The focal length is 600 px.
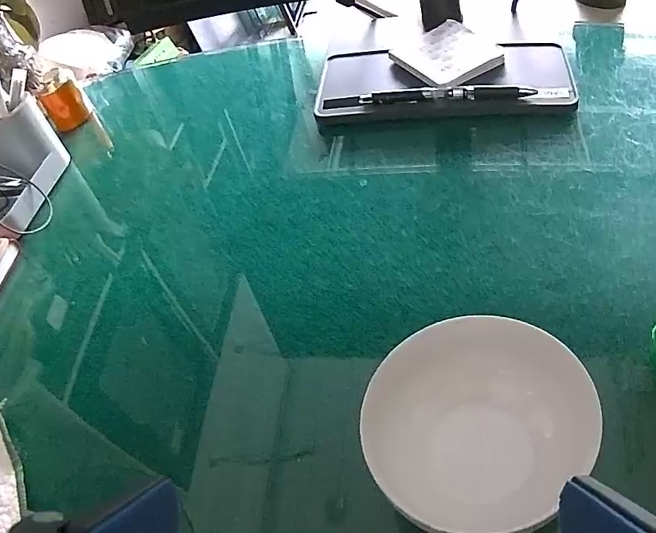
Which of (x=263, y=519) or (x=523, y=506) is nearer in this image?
(x=523, y=506)

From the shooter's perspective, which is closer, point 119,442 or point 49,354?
point 119,442

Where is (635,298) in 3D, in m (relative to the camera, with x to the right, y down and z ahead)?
(0.196, 0.016, 0.342)

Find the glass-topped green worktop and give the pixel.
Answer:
(441,233)

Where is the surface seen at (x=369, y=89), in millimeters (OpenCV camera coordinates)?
(35, -160, 517)

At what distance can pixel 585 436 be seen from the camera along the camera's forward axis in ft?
0.813

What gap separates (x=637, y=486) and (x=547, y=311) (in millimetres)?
124

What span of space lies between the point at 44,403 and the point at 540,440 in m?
0.342

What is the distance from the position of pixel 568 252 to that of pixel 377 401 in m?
0.183

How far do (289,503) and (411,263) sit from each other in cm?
17.8

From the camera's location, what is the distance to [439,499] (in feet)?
0.851

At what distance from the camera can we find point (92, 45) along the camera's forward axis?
158.7 centimetres

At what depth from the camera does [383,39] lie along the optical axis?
56.5 cm

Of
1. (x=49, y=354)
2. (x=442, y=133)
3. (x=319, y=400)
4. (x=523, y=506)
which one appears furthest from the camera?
(x=442, y=133)

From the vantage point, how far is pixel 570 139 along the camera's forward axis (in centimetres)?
44.4

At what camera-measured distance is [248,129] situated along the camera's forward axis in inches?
21.21

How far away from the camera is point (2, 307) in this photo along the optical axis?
0.473 metres

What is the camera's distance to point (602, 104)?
465 millimetres
